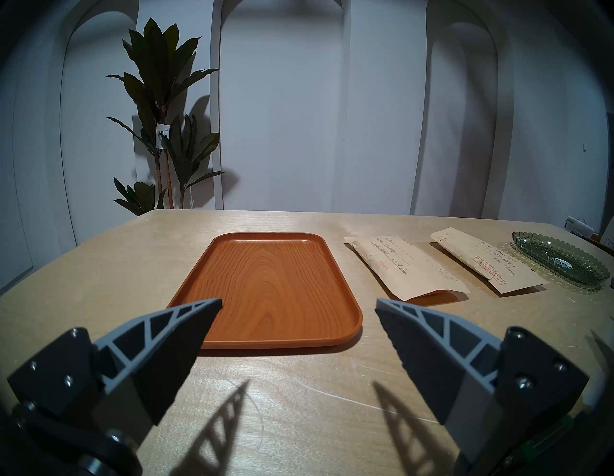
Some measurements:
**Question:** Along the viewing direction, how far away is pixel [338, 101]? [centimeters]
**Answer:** 148.9 cm

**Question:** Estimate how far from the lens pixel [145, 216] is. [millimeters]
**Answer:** 508 mm

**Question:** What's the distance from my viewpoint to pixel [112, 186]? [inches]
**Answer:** 60.8 in

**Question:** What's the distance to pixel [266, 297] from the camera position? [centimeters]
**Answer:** 23.3 cm

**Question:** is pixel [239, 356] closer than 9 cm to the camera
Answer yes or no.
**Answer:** no

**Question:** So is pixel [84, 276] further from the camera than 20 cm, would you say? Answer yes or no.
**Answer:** yes

